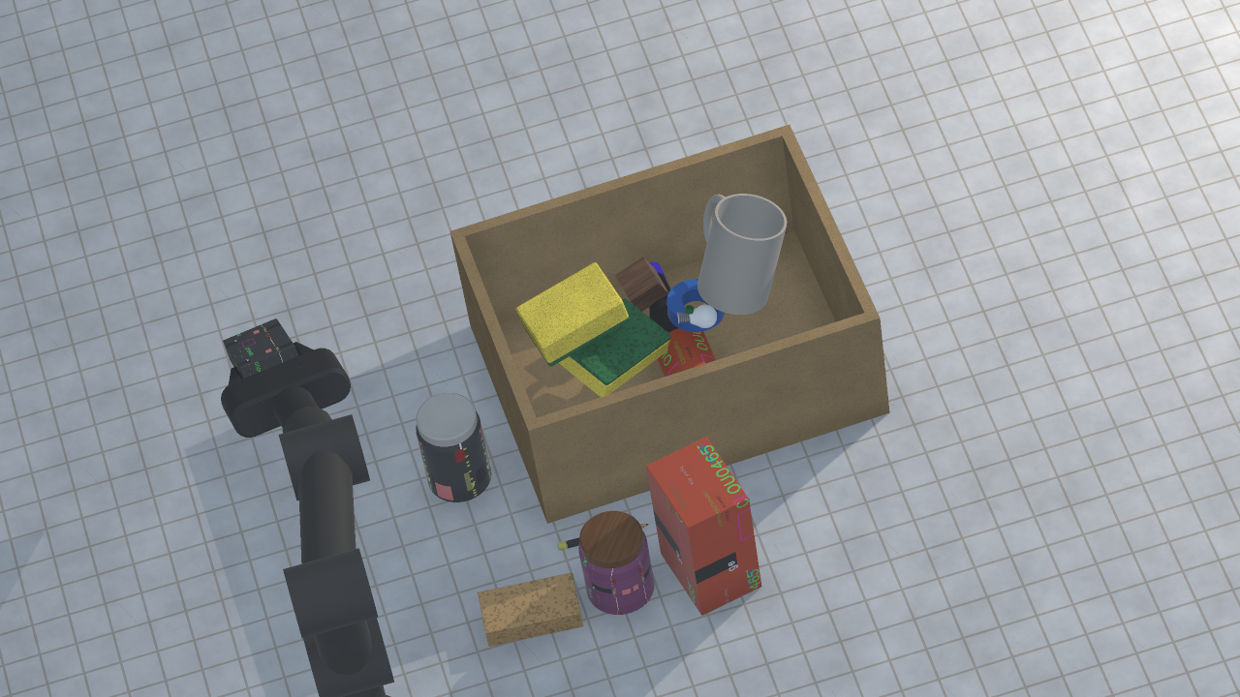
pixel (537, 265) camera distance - 5.1 metres.
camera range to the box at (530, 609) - 4.9 metres.
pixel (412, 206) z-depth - 5.3 metres.
